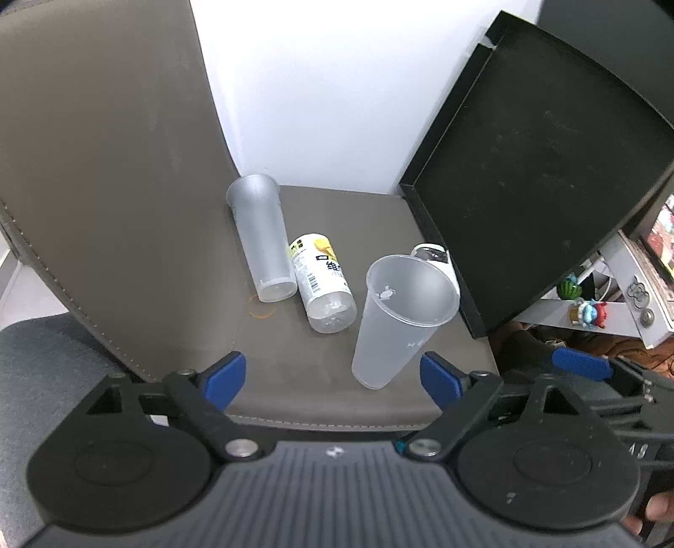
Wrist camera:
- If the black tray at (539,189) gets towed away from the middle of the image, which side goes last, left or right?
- Left.
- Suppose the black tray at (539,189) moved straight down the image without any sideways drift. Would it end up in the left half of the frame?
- No.
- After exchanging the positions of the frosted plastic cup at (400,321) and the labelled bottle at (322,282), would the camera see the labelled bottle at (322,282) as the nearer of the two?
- Yes.
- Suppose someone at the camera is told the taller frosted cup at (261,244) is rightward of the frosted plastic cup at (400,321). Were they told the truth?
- No.
